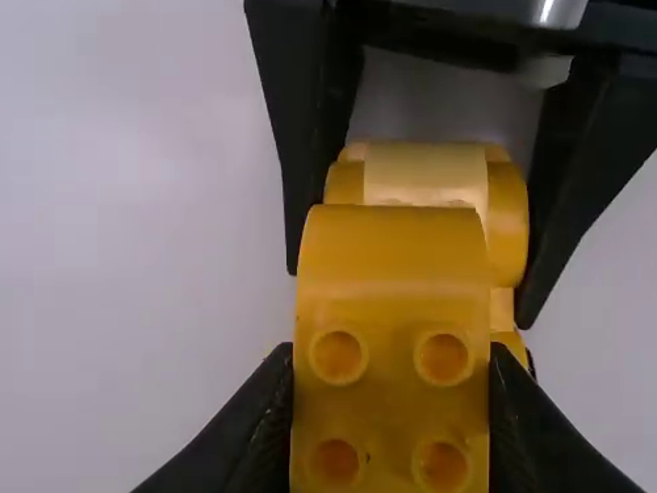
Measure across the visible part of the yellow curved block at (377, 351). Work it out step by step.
Real size ≈ 3.1 cm
Edges: (294, 350), (487, 354)
Size in pixels = √((487 - 294)² + (354 - 350)²) = 193 px
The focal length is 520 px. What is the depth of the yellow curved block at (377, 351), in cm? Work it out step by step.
Distance = focal length × real size / size in pixels = 520 × 3.1 / 193 = 8.4 cm
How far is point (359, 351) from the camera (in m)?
0.082
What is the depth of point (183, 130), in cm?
18.6
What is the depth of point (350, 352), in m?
0.082
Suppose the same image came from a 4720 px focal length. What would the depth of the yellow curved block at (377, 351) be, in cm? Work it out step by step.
Distance = focal length × real size / size in pixels = 4720 × 3.1 / 193 = 75.8 cm
